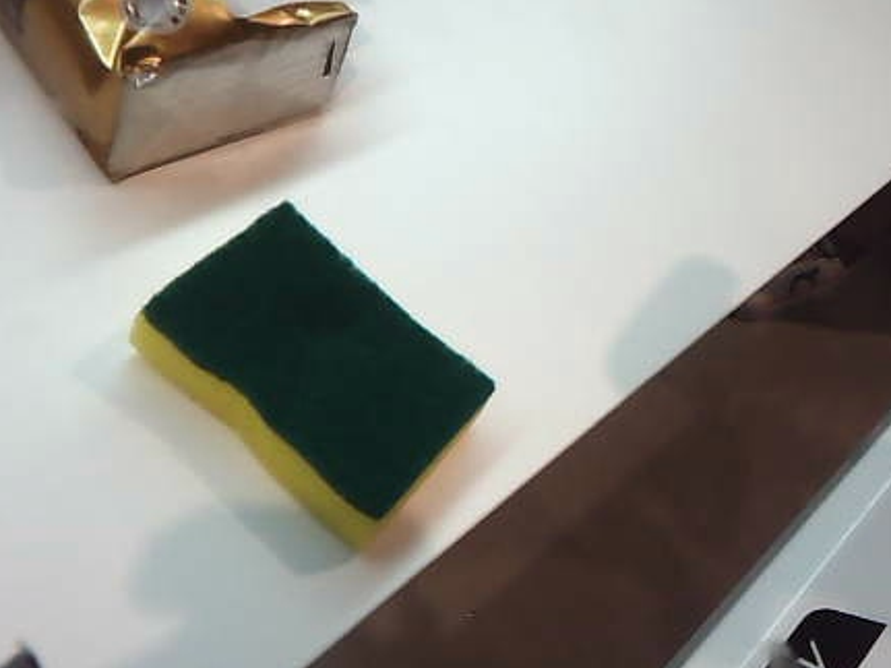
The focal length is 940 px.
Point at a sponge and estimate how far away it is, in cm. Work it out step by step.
Location: (275, 331)
Opposite edges: (195, 266), (427, 469)
Size in pixels = √((427 − 195)² + (469 − 266)²) = 308 px
Actual size ≈ 10.1 cm
Distance = focal length × actual size ÷ size in pixels = 940 × 10.1 ÷ 308 = 30.8 cm
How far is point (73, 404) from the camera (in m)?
0.301
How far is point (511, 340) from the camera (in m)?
0.380
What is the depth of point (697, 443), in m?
1.375
